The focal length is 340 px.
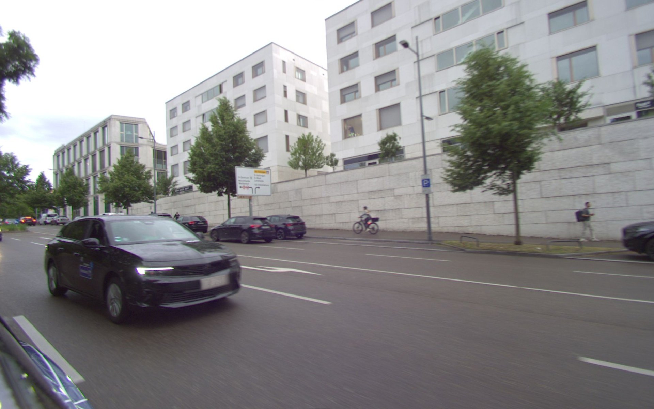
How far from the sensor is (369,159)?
30520 mm

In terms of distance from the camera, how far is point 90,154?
65700 mm

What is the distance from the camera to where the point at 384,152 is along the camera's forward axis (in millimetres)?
24763

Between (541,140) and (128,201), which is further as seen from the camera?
(128,201)

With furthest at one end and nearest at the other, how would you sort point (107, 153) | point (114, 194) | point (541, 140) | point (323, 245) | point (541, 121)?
point (107, 153)
point (114, 194)
point (323, 245)
point (541, 140)
point (541, 121)

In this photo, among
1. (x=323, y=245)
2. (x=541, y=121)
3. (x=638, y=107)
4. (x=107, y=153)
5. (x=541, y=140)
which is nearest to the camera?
(x=541, y=121)

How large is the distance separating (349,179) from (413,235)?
648 centimetres

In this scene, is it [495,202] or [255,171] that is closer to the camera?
[495,202]

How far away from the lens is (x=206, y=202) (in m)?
38.5

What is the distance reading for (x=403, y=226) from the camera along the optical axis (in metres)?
23.0

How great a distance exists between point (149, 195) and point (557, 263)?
3867cm

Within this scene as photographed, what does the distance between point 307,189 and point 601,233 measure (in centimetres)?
1934

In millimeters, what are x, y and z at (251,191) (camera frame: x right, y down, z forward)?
(-5086, -866, 24521)

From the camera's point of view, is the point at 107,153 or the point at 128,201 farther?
the point at 107,153

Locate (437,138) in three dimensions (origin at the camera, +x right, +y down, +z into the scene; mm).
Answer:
(9009, -4896, 26467)

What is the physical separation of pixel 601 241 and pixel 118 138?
213ft

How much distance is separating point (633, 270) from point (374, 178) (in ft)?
54.8

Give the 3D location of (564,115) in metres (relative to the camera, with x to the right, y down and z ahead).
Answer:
(12.98, -4.55, 18.18)

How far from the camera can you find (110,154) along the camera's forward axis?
5764 cm

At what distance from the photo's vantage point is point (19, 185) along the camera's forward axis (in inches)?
1435

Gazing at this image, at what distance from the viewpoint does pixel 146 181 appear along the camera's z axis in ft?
124

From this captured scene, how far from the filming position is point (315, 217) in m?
28.1

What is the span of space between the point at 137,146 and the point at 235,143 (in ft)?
142
